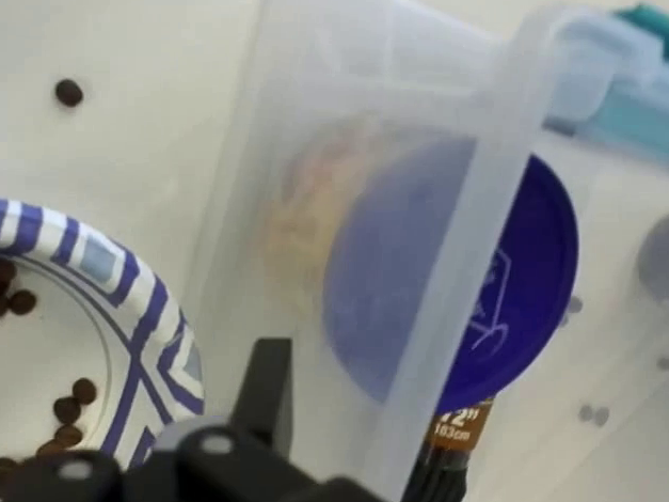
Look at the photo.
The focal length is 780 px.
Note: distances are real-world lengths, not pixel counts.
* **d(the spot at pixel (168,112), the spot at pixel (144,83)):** 1.2 cm
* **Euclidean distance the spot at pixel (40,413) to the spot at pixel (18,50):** 11.5 cm
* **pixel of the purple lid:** (519,297)
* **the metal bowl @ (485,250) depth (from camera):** not in frame
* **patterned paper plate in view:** yep
